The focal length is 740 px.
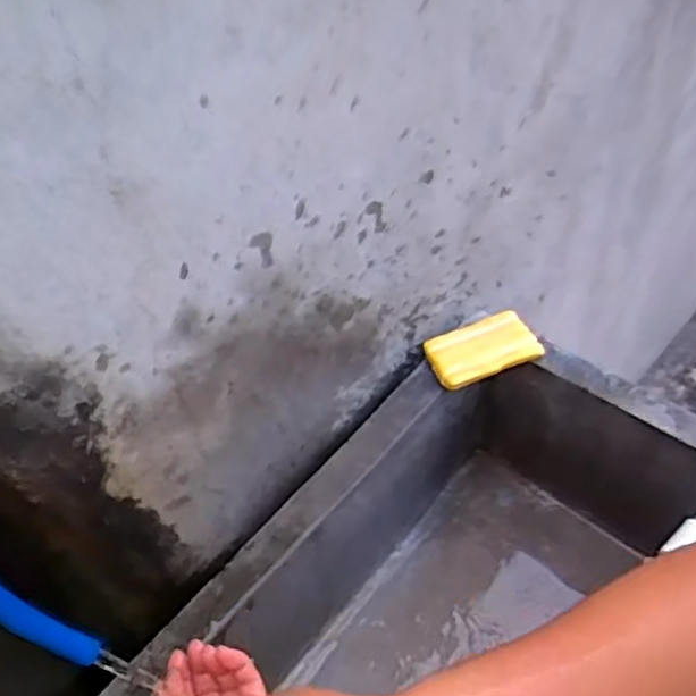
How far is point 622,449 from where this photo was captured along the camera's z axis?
71.0 centimetres

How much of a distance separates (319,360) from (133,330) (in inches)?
8.36

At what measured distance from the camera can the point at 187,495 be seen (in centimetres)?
55.7

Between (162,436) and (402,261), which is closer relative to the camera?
(162,436)

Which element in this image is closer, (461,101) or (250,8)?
(250,8)

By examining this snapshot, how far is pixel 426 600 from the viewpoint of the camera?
78.2 centimetres

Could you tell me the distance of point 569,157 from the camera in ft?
2.646

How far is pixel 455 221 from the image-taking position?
69.4cm

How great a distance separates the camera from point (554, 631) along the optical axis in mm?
382

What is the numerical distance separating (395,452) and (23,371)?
0.378 metres

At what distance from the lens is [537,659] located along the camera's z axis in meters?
0.370

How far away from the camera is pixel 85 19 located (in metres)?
0.328

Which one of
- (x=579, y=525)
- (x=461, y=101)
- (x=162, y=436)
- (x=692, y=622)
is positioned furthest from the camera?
(x=579, y=525)

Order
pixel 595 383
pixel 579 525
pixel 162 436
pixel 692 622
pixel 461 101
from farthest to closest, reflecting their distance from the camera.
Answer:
1. pixel 579 525
2. pixel 595 383
3. pixel 461 101
4. pixel 162 436
5. pixel 692 622

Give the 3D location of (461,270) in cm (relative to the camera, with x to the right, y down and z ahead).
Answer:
(10.9, -7.5, 74.7)

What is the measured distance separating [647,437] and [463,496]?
22.8 centimetres

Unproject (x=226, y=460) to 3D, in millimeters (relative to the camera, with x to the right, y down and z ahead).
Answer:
(-98, 90, 577)

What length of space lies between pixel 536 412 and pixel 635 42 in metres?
0.399

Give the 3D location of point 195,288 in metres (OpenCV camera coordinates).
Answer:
(-0.098, -0.037, 0.463)

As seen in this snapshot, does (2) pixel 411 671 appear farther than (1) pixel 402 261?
Yes

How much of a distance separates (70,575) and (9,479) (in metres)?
0.120

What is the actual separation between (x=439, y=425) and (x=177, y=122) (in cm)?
44.4

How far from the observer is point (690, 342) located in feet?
5.310
